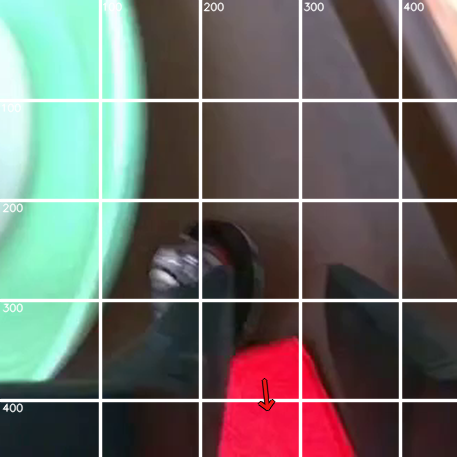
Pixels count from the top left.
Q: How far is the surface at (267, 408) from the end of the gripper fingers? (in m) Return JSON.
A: {"answer_m": 0.057}
